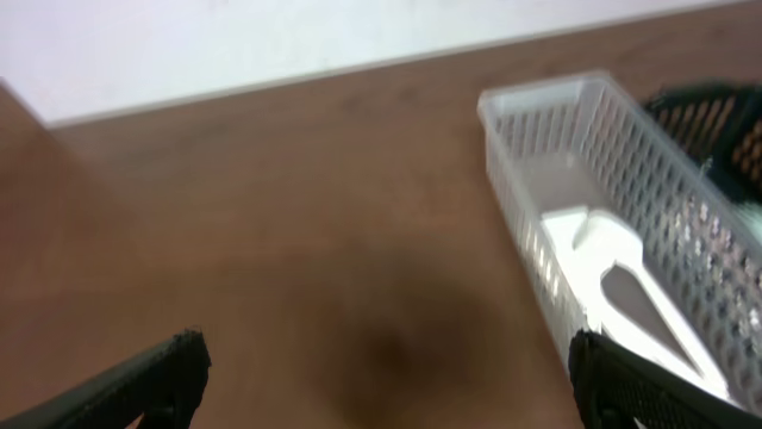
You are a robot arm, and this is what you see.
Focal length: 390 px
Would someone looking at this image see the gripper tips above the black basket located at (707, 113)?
no
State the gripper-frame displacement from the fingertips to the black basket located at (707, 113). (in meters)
right by 0.295 m, then up by 0.002 m, then forward by 0.284 m
